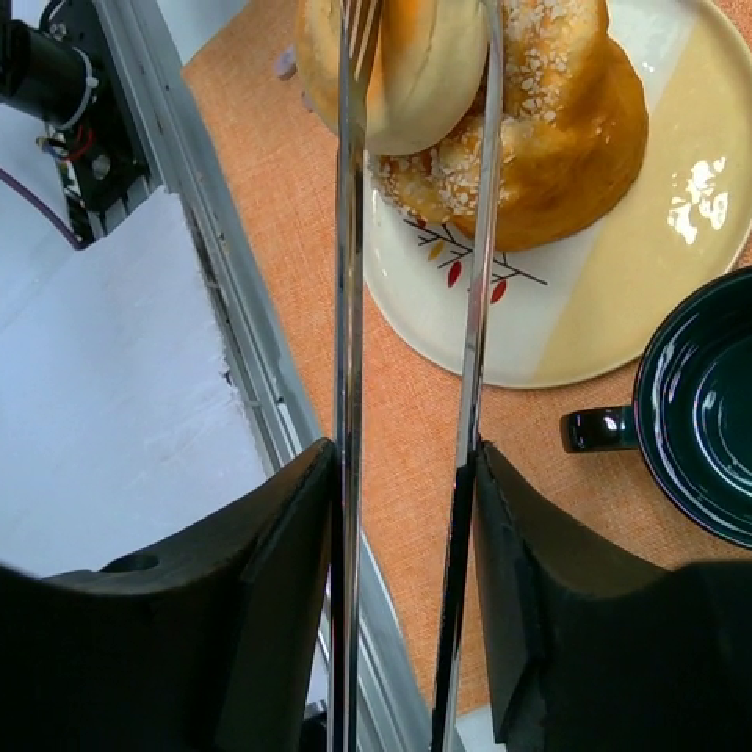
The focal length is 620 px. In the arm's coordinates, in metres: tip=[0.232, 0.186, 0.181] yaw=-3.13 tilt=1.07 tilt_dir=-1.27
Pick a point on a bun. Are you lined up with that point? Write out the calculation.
Bun: at (433, 39)
Where the gripper would land, going straight down: (573, 454)
Error right in the picture ≈ -0.006 m
Error up in the picture ≈ 0.123 m
Picture right, in the arm's axes = (cos(yaw), sin(yaw)) = (cos(-3.13), sin(-3.13)) = (-1.000, -0.012)
Picture up, in the arm's axes = (-sin(yaw), cos(yaw)) = (0.012, -1.000)
Move = error right × picture right + error up × picture up = -0.006 × (-1.000, -0.012) + 0.123 × (0.012, -1.000) = (0.007, -0.123) m
Target = tip + move = (0.232, 0.186) + (0.007, -0.123) = (0.239, 0.063) m
Distance to move = √(0.007² + (-0.123)²) = 0.123 m
Lined up (within 0.02 m)? 0.123 ≥ 0.02, so no
